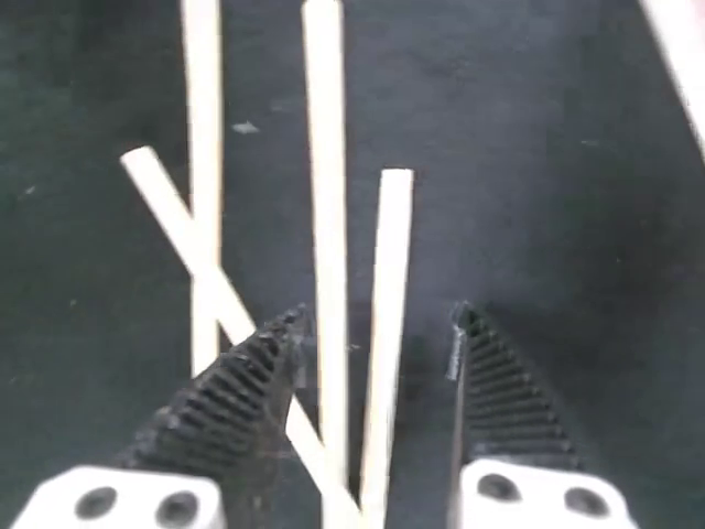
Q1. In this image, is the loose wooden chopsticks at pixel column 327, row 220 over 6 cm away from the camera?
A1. Yes.

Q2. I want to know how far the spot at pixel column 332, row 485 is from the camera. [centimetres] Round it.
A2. 16 cm.

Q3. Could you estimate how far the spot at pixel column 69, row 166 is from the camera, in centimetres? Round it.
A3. 13 cm.

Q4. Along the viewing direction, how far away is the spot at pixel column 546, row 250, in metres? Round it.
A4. 0.14 m.

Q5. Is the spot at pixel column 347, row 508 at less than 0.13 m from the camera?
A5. No.

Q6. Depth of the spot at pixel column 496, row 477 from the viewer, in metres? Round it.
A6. 0.08 m.

